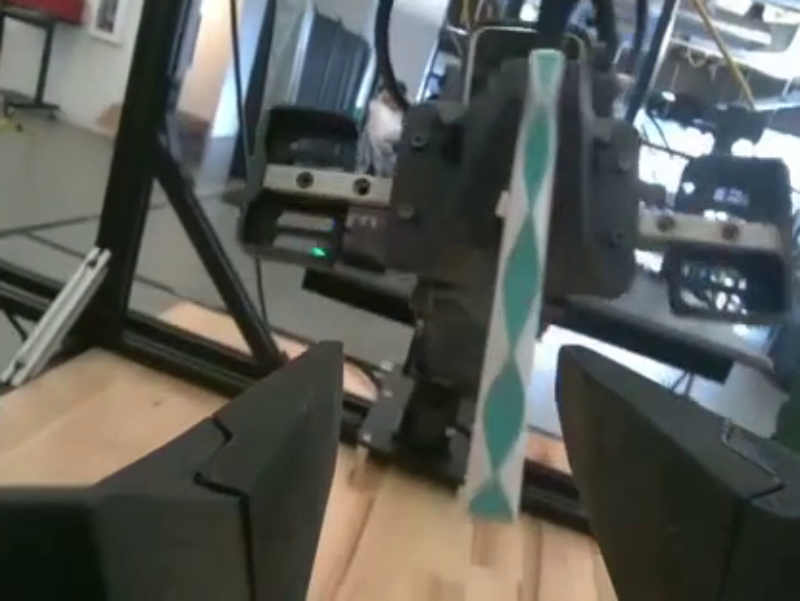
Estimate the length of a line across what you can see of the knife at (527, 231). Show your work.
Real size ≈ 12.2 cm
Opposite edges: (486, 521), (553, 49)
Size in the image = sqrt((553 - 486)^2 + (521 - 49)^2) = 477 px
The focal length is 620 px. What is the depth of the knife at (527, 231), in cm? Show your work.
Depth = focal length * real size / size in the image = 620 * 12.2 / 477 = 15.9 cm
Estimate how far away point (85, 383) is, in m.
0.593
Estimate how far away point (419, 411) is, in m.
0.629
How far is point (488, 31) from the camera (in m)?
0.248
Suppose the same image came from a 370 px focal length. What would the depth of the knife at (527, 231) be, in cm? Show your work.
Depth = focal length * real size / size in the image = 370 * 12.2 / 477 = 9.5 cm
